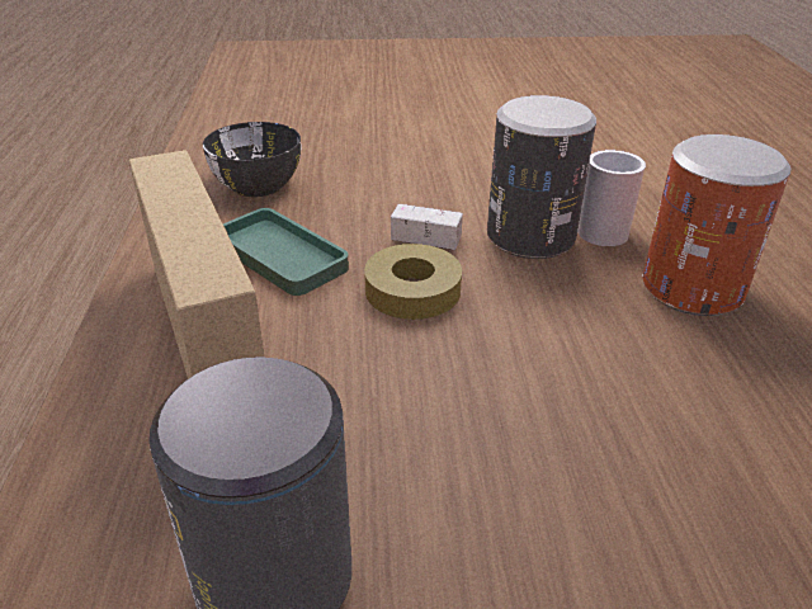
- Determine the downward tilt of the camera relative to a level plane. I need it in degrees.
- 36 deg
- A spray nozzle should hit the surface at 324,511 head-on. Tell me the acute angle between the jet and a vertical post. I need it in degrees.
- 90 deg
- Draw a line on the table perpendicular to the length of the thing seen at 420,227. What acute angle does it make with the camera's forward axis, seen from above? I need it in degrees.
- 16 deg
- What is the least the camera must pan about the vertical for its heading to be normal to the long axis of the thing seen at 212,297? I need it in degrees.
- 66 deg
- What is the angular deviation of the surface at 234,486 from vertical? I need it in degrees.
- 45 deg
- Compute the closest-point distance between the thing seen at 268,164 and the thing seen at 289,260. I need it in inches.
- 1.2 inches
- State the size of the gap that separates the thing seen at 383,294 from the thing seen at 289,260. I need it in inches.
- 0.8 inches
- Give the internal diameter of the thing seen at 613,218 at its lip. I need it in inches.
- 1.5 inches
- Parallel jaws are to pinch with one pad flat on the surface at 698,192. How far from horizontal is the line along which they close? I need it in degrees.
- 0 deg
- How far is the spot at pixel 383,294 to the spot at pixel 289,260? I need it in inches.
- 3.9 inches
